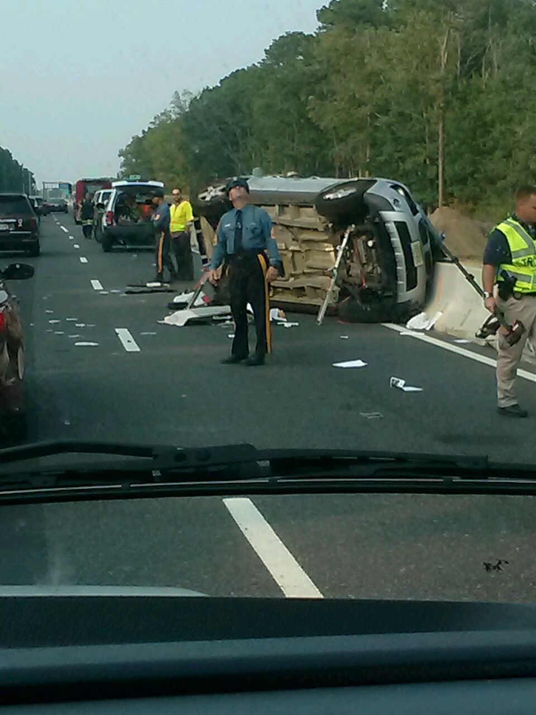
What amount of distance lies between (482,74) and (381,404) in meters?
46.1

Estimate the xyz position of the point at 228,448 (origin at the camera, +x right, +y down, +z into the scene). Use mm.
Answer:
(-95, 220, 3023)

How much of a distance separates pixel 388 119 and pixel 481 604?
172 feet

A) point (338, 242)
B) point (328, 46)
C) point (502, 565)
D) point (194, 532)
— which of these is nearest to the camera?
point (502, 565)

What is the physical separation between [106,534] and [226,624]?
1.18 m

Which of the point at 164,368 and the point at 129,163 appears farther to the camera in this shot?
the point at 129,163

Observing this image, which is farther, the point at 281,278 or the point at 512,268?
the point at 281,278

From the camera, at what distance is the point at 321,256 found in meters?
17.5

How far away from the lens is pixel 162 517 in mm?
3186

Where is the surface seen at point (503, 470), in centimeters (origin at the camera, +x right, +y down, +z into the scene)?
(59, 28, 313)

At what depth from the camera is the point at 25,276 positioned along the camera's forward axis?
9383mm

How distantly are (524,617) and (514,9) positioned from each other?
70601 mm

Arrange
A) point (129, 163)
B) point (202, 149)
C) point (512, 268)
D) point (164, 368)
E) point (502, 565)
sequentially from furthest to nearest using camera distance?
point (129, 163) > point (202, 149) > point (164, 368) > point (512, 268) > point (502, 565)

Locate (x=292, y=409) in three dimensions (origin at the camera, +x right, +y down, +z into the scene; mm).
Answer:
(193, 410, 9977)

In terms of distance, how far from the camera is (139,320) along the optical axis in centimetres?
1770

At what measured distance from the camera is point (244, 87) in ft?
110

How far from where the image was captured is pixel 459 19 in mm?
58281

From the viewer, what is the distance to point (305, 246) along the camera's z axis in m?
17.7

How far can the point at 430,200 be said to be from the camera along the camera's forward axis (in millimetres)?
55719

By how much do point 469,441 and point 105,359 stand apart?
18.6 ft

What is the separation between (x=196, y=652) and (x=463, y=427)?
7.65 m

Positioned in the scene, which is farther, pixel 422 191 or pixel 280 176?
pixel 422 191

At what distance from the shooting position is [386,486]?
2990 millimetres
